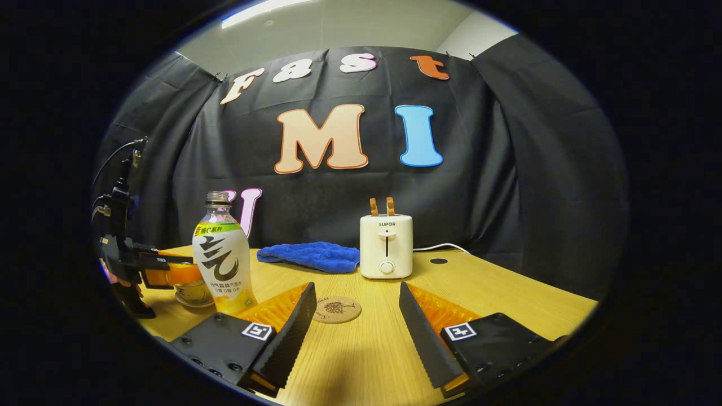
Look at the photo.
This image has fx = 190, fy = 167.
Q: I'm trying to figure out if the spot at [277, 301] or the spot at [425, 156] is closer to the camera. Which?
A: the spot at [277, 301]
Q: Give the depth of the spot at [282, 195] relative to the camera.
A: 737 millimetres
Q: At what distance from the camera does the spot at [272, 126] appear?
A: 697 millimetres
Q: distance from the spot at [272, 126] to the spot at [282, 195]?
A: 383 millimetres
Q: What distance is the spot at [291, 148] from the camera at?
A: 679 millimetres
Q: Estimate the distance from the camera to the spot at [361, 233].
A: 455 millimetres
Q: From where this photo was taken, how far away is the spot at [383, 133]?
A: 676 millimetres
